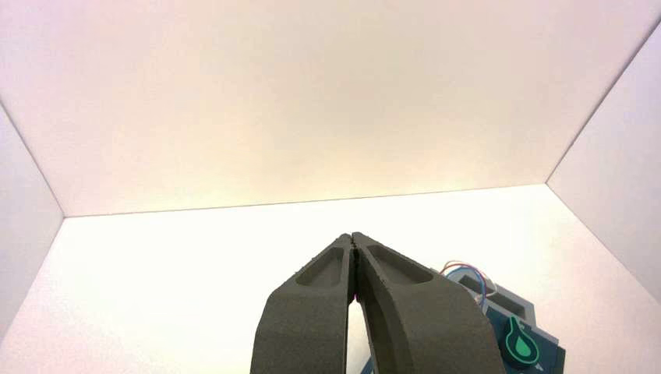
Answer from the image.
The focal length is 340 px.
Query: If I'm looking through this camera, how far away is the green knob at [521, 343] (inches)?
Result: Approximately 17.5 inches.
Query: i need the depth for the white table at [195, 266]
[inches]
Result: Around 23.6 inches.
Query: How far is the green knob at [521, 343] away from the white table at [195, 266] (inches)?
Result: About 20.6 inches, straight-line.
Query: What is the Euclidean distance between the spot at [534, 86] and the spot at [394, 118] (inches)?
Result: Estimated: 11.4 inches.
